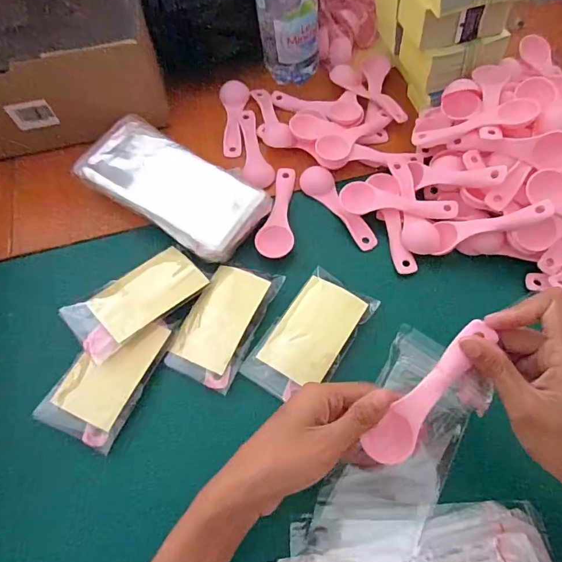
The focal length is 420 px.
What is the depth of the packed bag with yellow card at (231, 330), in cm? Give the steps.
Edges: (252, 271), (196, 381)
Actual size parallel to the image plane: about 10.9 cm
Apparent size = sqrt((252 - 196)^2 + (381 - 271)^2) = 123 px
Depth = focal length * actual size / apparent size = 420 * 10.9 / 123 = 37.2 cm
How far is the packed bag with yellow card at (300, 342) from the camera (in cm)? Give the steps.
Edges: (348, 290), (268, 393)
Actual size parallel to the image plane: about 11.3 cm
Apparent size = sqrt((348 - 268)^2 + (393 - 290)^2) = 130 px
Depth = focal length * actual size / apparent size = 420 * 11.3 / 130 = 36.5 cm
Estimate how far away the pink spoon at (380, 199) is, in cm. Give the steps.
Edges: (339, 195), (457, 210)
Actual size parallel to the image plane: about 11.7 cm
Apparent size = sqrt((457 - 339)^2 + (210 - 195)^2) = 119 px
Depth = focal length * actual size / apparent size = 420 * 11.7 / 119 = 41.3 cm
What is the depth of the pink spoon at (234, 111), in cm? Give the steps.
Edges: (234, 80), (234, 158)
Actual size parallel to the image plane: about 9.2 cm
Apparent size = 158 - 80 = 78 px
Depth = focal length * actual size / apparent size = 420 * 9.2 / 78 = 49.5 cm
